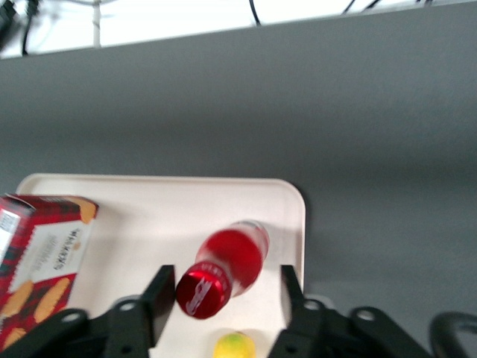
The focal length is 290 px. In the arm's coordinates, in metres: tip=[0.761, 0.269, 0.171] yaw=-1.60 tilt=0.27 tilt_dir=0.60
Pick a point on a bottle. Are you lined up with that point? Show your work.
Bottle: at (232, 260)
Going straight down, the gripper lands at: (223, 278)
Offset right in the picture ≈ 0.001 m
Offset up in the picture ≈ 0.005 m
Picture right, in the arm's axes = (cos(yaw), sin(yaw)) = (cos(-1.60), sin(-1.60)) = (-0.029, -1.000)
Picture up, in the arm's axes = (-sin(yaw), cos(yaw)) = (1.000, -0.029)
Move = offset right × picture right + offset up × picture up = 0.001 × (-0.029, -1.000) + 0.005 × (1.000, -0.029) = (0.005, -0.001) m
Goal = tip + move = (0.761, 0.269) + (0.005, -0.001) = (0.766, 0.268) m
Distance to move = √(0.005² + (-0.001)²) = 0.005 m
Lined up (within 0.02 m)? 0.005 < 0.02, so yes
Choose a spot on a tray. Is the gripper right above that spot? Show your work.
Tray: at (149, 216)
Going straight down, the gripper lands at: (223, 278)
Offset right in the picture ≈ -0.136 m
Offset up in the picture ≈ 0.027 m
Picture right, in the arm's axes = (cos(yaw), sin(yaw)) = (cos(-1.60), sin(-1.60)) = (-0.029, -1.000)
Picture up, in the arm's axes = (-sin(yaw), cos(yaw)) = (1.000, -0.029)
Move = offset right × picture right + offset up × picture up = -0.136 × (-0.029, -1.000) + 0.027 × (1.000, -0.029) = (0.031, 0.135) m
Goal = tip + move = (0.761, 0.269) + (0.031, 0.135) = (0.792, 0.404) m
Distance to move = √(0.031² + 0.135²) = 0.139 m
Lined up (within 0.02 m)? 0.139 ≥ 0.02, so no
